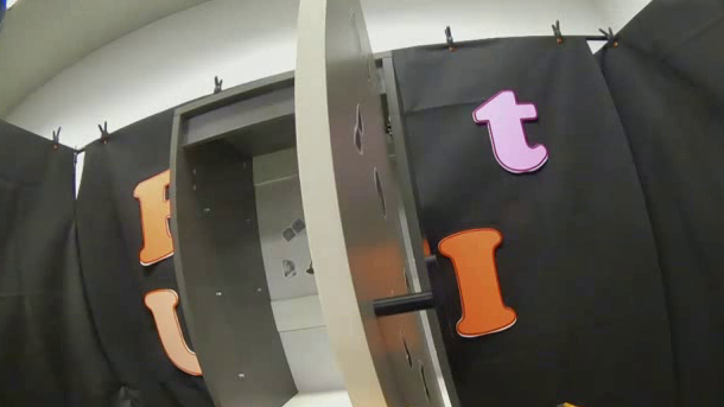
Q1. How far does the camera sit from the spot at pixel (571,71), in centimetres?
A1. It's roughly 95.4 cm from the lens.

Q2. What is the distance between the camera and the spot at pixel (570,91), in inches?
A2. Roughly 37.0 in from the viewpoint.

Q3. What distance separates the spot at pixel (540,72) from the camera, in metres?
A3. Roughly 0.975 m.

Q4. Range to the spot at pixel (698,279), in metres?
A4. It's about 0.667 m away.

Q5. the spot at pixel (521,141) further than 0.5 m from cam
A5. yep

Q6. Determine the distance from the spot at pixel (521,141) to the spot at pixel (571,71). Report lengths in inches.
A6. Straight line: 12.9 in.

